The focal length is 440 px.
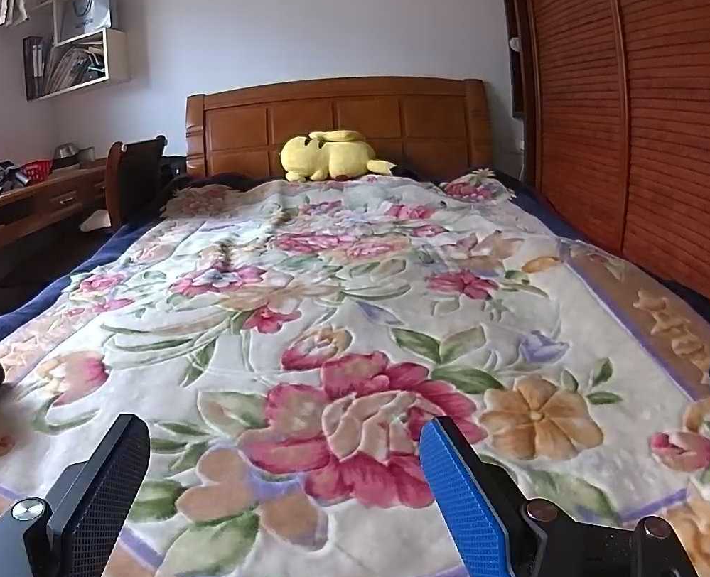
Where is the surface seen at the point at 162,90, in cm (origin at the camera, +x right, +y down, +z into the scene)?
(-92.9, -101.4, 190.3)

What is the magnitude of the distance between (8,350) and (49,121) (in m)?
1.915

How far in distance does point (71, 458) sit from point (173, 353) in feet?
0.829

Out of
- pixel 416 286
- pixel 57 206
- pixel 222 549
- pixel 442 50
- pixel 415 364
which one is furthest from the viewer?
pixel 442 50

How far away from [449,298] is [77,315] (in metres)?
0.713

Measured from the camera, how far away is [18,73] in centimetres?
154.9

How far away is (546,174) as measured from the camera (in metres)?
1.524

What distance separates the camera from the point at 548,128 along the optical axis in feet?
4.789

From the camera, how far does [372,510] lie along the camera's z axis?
35.5 cm

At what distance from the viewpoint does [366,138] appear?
188.3cm

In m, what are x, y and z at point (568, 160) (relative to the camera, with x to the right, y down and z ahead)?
(0.734, -0.430, 1.330)

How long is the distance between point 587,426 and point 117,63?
2291 millimetres

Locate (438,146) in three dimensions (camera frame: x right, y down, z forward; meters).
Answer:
(0.384, -0.629, 1.883)

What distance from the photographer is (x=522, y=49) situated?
4.753 ft

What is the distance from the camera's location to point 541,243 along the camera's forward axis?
0.871 m

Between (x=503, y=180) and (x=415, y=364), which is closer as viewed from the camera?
(x=415, y=364)

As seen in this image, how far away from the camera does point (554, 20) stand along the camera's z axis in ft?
3.936

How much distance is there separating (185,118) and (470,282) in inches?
68.87

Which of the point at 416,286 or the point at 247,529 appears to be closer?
the point at 247,529

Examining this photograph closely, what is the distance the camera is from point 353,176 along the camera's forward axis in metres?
1.704

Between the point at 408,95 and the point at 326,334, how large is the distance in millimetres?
1552

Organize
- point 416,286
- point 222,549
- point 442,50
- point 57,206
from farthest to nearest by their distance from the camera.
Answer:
point 442,50 → point 57,206 → point 416,286 → point 222,549

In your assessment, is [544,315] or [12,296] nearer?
[544,315]
